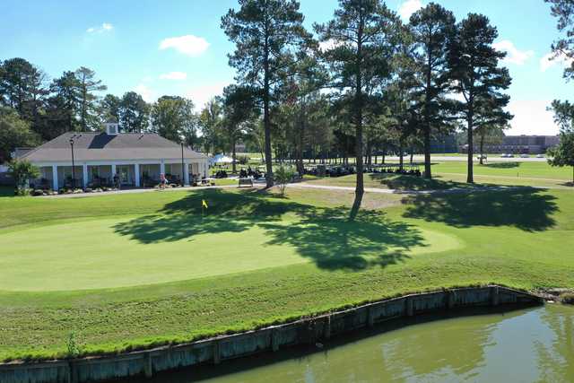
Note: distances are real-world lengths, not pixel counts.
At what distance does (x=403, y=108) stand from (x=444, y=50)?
6218 millimetres

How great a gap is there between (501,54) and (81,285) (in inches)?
1532

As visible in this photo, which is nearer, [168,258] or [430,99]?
[168,258]

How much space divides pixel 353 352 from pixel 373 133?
33916mm

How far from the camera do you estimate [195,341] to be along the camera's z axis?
34.2 feet

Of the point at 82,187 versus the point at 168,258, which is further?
the point at 82,187

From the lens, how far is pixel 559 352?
11.1m

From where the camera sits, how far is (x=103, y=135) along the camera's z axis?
50531 millimetres

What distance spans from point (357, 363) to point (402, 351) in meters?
1.47

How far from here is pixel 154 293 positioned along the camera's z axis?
11.8 metres

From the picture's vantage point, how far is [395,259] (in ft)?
52.4

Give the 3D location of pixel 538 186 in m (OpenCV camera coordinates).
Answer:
(23.00, -0.49, 39.06)

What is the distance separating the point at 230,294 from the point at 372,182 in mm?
29588

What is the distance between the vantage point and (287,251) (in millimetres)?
16469

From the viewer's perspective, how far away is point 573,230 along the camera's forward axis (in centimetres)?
2412

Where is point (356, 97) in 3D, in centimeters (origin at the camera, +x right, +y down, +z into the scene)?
(487, -660, 2992)

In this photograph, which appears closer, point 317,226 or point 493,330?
point 493,330

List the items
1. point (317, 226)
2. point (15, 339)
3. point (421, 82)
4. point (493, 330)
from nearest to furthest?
point (15, 339) < point (493, 330) < point (317, 226) < point (421, 82)

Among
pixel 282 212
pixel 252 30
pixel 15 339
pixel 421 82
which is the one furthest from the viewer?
pixel 421 82

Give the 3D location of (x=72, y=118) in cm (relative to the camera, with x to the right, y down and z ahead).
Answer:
(-3705, -1253, 7369)

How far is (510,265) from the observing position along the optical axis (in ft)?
53.8

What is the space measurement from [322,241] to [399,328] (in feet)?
20.9

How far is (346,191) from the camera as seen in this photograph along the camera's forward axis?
35719 millimetres
